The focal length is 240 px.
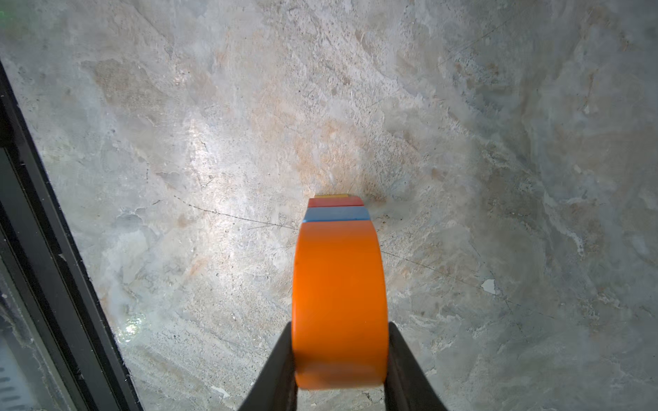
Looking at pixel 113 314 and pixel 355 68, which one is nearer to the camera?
pixel 355 68

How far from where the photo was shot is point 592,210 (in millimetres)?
246

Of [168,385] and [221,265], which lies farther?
[168,385]

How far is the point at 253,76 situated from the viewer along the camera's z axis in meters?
0.20

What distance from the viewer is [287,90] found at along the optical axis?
0.20 m

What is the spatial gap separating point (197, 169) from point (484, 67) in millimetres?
270

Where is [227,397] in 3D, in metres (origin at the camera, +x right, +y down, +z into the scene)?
(-0.112, 0.199, 0.270)

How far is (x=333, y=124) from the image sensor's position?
21.0cm

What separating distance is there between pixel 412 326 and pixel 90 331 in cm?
32.8

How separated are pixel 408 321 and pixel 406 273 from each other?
56 mm

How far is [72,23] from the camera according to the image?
182mm

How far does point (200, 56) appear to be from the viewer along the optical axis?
0.19 m

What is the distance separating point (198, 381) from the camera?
0.861 feet

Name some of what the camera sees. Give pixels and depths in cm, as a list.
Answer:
- round-topped orange brick (339,286): 8.1 cm

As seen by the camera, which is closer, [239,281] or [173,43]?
[173,43]

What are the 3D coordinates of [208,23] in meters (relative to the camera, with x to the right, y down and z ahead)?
(-0.094, -0.134, 0.187)

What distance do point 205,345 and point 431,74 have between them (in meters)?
0.33

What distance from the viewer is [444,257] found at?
0.811 feet
